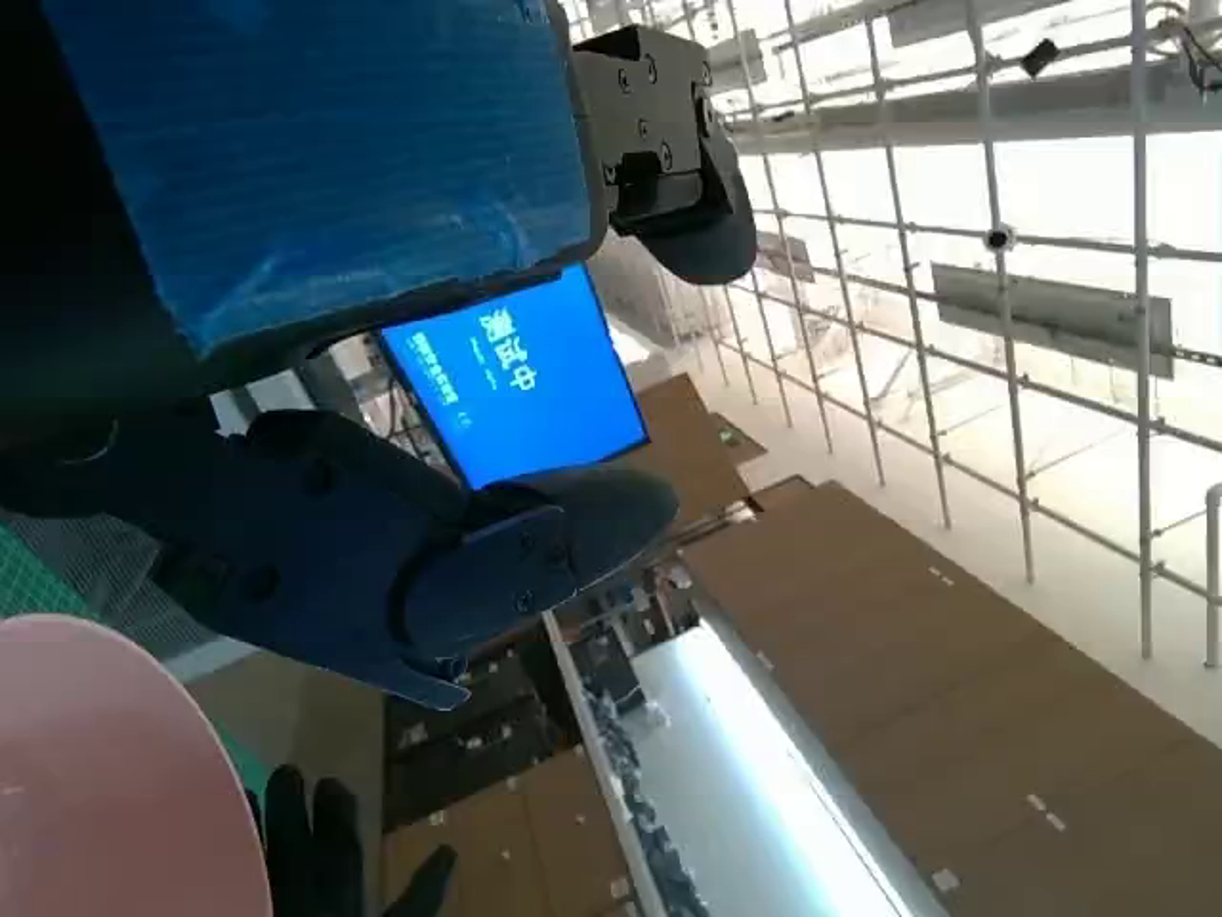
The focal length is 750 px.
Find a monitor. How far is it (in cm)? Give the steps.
Position in the image: (516, 377)
Endpoints: (429, 416), (615, 353)
Size in the image = sqrt((615 - 429)^2 + (416 - 353)^2) = 196 px
Actual size ≈ 35.9 cm
Depth = focal length * actual size / size in the image = 750 * 35.9 / 196 = 137.4 cm
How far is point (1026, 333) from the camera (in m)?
2.90
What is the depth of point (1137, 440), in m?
2.65
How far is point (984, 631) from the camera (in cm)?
278.1
